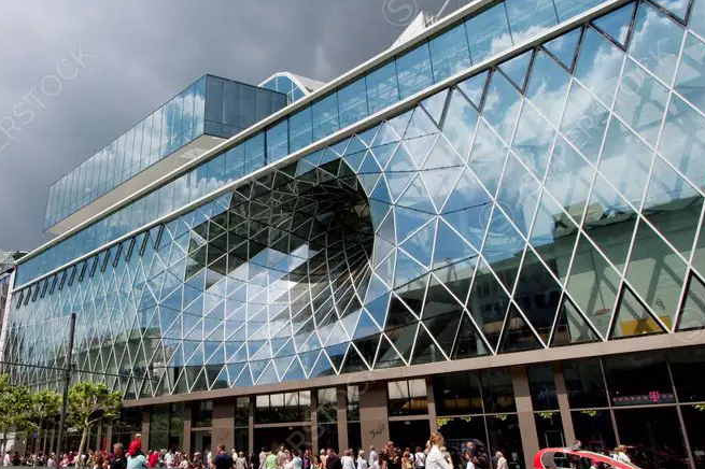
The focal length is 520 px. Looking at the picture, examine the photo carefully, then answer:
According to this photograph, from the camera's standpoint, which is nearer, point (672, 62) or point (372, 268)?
point (672, 62)

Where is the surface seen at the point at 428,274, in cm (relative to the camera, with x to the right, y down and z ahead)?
(357, 201, 2580)

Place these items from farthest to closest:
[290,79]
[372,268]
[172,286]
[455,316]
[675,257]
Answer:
[290,79] → [172,286] → [372,268] → [455,316] → [675,257]

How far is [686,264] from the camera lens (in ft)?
65.2

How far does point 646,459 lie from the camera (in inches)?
784

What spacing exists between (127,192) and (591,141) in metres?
39.4

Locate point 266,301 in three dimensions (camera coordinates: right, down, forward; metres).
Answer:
(-6.04, 4.66, 35.18)

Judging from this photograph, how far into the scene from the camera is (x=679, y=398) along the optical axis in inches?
781

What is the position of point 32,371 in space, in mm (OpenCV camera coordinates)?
(-33491, 14309, 49845)

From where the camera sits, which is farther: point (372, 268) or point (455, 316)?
point (372, 268)

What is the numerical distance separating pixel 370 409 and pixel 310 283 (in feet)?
37.6

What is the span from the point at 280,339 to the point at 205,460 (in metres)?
8.87

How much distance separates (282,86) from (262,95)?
393cm

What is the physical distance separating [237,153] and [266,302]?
1065cm

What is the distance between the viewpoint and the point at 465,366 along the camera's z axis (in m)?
23.4

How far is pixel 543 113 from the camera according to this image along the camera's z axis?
24.2 metres

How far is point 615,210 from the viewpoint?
21.6 m

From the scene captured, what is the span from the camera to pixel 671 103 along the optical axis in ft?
70.1

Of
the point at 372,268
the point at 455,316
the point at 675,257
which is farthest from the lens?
the point at 372,268

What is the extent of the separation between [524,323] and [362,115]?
1473 centimetres

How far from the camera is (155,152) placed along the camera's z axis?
43900mm

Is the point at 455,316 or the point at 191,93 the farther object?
the point at 191,93

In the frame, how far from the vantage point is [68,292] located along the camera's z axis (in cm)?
4786
